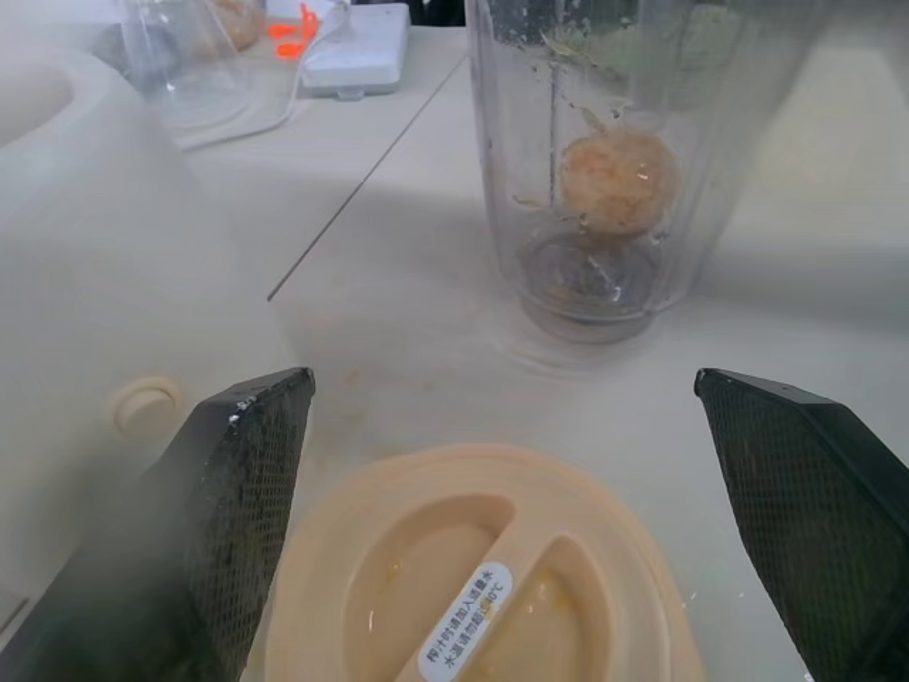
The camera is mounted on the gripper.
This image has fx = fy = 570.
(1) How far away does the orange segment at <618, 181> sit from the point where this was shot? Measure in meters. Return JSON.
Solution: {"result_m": 0.200}
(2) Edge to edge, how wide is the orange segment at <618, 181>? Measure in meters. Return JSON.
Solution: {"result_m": 0.041}
